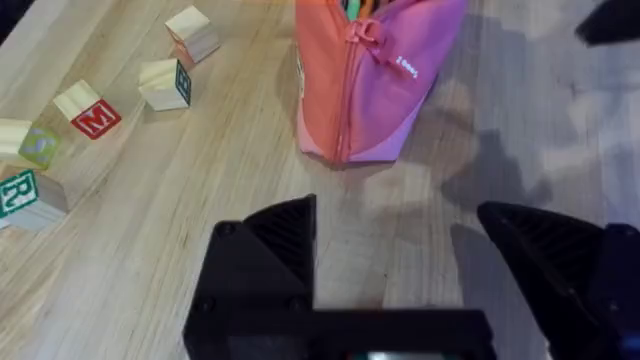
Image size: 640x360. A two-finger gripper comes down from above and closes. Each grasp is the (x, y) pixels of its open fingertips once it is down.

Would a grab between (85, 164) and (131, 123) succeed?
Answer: No

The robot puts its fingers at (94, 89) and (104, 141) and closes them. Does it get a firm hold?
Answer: Yes

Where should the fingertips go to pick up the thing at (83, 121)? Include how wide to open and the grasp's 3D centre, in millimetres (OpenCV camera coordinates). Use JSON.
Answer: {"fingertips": [[70, 135], [117, 98]], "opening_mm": 48, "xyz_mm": [-189, -58, 309]}

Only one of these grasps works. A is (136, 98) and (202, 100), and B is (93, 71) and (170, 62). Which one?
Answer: A

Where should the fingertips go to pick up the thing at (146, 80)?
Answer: [[130, 96], [211, 91]]

